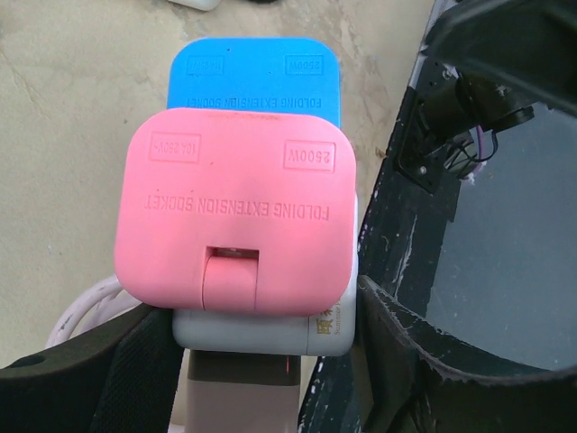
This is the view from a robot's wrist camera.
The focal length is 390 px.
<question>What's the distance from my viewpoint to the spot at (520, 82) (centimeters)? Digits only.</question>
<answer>13.1</answer>
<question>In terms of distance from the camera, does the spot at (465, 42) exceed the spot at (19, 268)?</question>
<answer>Nope</answer>
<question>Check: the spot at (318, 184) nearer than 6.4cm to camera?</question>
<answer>Nope</answer>
